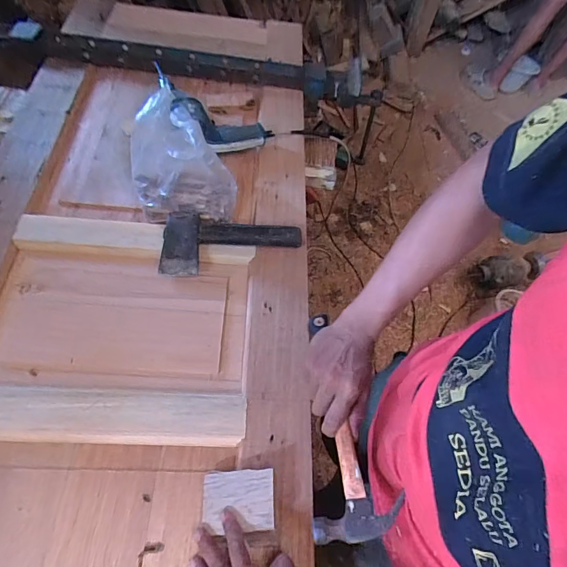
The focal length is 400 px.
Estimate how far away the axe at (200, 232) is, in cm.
71.4
